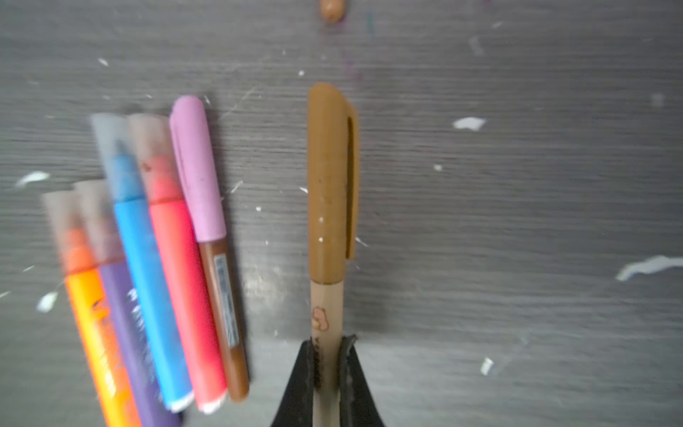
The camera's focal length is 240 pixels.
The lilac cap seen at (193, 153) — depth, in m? Approximately 0.101 m.
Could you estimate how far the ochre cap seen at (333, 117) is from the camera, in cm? The ochre cap seen at (333, 117) sits about 7.1 cm away.
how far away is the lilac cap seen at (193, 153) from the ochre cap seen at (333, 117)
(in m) roughly 0.066 m
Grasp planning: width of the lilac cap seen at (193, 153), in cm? Just about 1.6 cm.
